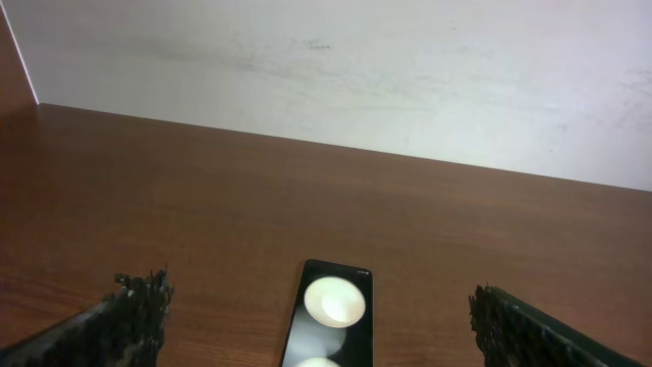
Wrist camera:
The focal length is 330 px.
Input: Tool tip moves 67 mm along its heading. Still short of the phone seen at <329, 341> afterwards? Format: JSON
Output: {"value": true}
